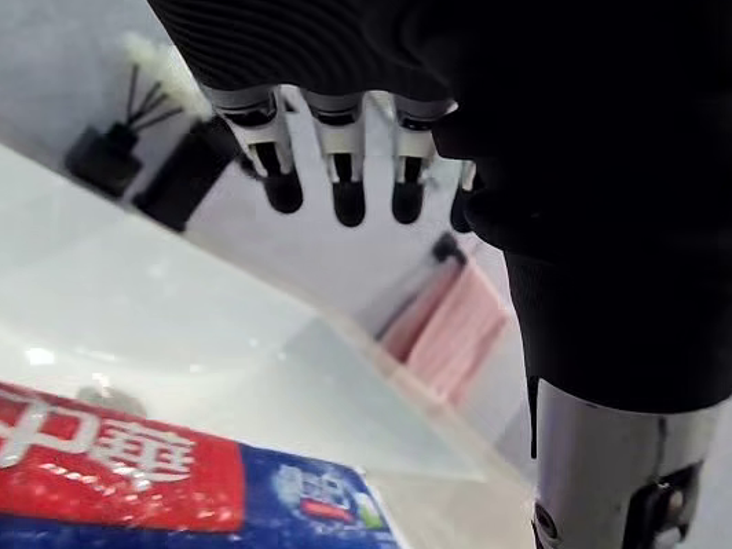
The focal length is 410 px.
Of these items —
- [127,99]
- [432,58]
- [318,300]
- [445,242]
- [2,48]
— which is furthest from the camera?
[445,242]

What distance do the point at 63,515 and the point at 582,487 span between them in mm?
91

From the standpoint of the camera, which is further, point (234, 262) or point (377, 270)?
point (377, 270)

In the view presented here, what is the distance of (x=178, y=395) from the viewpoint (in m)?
0.408

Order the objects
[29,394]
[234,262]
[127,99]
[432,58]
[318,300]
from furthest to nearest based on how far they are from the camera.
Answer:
[318,300], [234,262], [127,99], [29,394], [432,58]

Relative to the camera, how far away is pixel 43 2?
369 mm

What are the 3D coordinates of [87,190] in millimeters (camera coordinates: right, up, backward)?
(-229, 68, -354)

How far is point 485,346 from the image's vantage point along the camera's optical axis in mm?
1027

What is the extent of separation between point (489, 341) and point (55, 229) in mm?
911

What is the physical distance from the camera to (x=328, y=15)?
74 millimetres

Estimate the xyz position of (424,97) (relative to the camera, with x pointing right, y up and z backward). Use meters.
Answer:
(0.014, 0.042, -0.101)

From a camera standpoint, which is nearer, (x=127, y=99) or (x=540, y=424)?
(x=540, y=424)

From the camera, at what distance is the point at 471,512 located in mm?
255

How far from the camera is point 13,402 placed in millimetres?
81

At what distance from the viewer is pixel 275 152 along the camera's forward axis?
0.529ft

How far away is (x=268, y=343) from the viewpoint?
1.676ft

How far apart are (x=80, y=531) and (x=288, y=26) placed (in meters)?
0.098

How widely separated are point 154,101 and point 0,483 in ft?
1.285

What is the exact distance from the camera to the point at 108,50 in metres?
0.409

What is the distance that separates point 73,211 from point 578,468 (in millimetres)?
400

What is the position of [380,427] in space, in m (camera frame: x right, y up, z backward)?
(0.016, -0.160, -0.423)

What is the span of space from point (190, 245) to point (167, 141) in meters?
0.109

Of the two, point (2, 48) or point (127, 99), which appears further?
point (127, 99)
